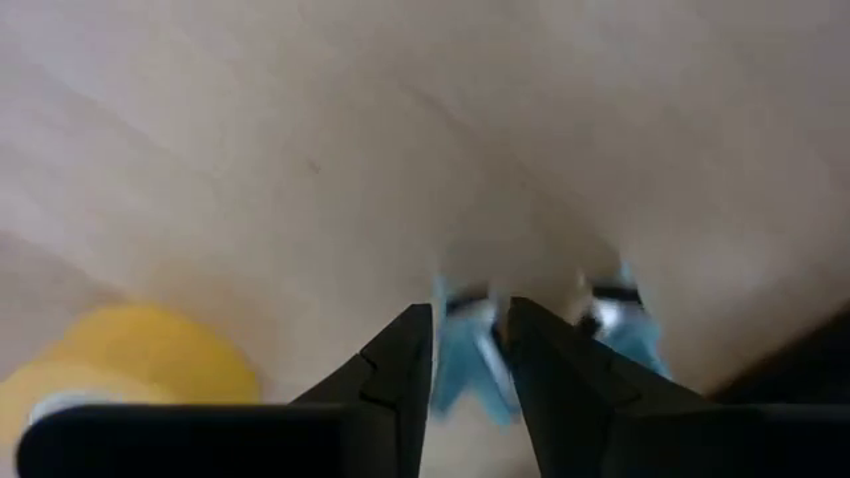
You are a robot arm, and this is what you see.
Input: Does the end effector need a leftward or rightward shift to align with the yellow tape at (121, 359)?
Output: left
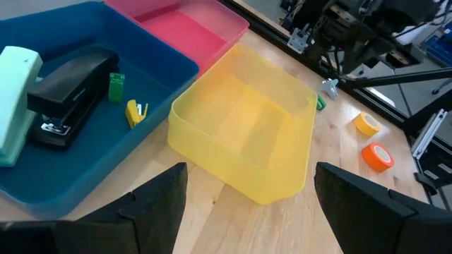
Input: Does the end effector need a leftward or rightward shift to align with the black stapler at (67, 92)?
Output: left
